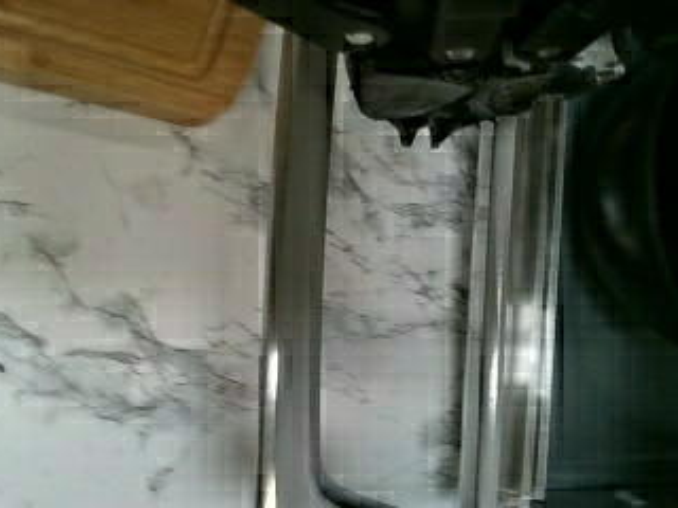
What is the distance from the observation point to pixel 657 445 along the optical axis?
376mm

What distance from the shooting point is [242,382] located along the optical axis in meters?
0.30

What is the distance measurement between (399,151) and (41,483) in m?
0.23

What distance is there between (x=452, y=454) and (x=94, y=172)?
0.23m

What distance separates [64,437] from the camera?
0.870 ft

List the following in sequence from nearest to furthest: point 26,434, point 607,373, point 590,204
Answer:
1. point 26,434
2. point 590,204
3. point 607,373

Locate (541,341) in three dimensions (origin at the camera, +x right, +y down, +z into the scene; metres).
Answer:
(0.098, 0.043, 0.323)

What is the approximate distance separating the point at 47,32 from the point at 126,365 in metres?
0.14

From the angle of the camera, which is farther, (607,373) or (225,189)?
(607,373)

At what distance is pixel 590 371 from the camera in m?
0.35

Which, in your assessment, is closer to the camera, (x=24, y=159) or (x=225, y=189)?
(x=24, y=159)

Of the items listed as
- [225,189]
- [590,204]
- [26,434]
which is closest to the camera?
[26,434]

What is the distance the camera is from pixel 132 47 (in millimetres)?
263

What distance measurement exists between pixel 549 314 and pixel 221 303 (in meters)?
0.16

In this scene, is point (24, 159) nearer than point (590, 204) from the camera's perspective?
Yes

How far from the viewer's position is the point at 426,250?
352mm

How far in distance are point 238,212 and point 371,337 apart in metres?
0.09

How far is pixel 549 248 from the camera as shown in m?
0.33

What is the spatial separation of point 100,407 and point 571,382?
234 millimetres

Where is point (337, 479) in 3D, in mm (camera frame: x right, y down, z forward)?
(-1, 111, 322)

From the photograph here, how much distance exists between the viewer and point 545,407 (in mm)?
317

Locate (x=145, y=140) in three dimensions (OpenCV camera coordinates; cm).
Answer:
(-8.5, -5.0, 28.3)

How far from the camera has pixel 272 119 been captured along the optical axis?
0.31 m
